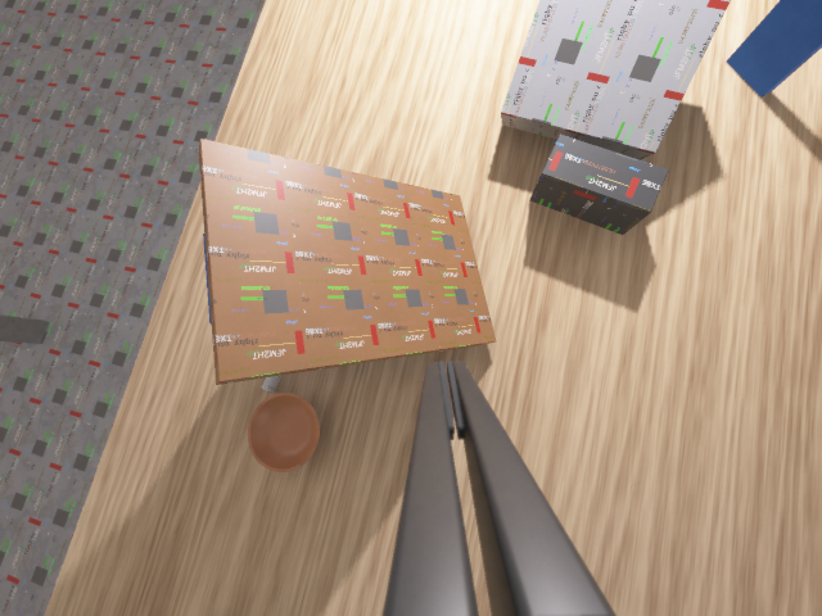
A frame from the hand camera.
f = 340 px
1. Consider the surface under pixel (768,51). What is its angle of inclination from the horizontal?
90 deg.
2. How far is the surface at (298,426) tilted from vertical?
90 deg.
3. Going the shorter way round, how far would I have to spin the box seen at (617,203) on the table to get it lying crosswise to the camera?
26 deg.
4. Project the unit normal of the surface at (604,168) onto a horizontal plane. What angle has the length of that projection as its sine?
0 deg.
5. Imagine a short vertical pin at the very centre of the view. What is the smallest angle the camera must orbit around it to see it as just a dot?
13 deg.
